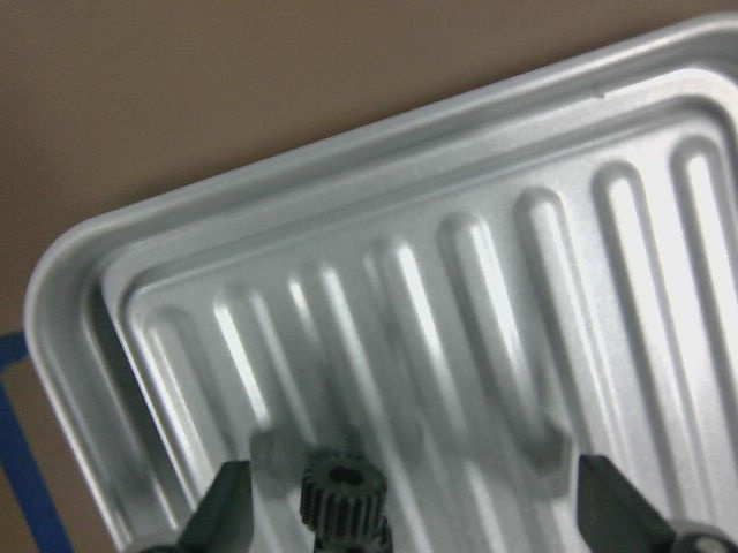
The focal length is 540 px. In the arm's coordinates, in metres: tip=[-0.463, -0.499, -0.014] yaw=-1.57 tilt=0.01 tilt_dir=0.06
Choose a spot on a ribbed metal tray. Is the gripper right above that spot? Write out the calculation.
Ribbed metal tray: at (475, 288)
Going straight down, the gripper lands at: (410, 469)
Gap right in the image ~ 0.017 m
Gap up in the image ~ 0.056 m
Image right, in the arm's axes = (cos(yaw), sin(yaw)) = (cos(-1.57), sin(-1.57)) = (0.001, -1.000)
Image up, in the arm's axes = (-sin(yaw), cos(yaw)) = (1.000, 0.001)
Move = gap right * image right + gap up * image up = 0.017 * (0.001, -1.000) + 0.056 * (1.000, 0.001) = (0.056, -0.017) m
Target = tip + move = (-0.463, -0.499) + (0.056, -0.017) = (-0.407, -0.516) m
Length of the move = sqrt(0.056**2 + (-0.017)**2) = 0.059 m
Lined up (within 0.02 m)? 0.059 >= 0.02, so no
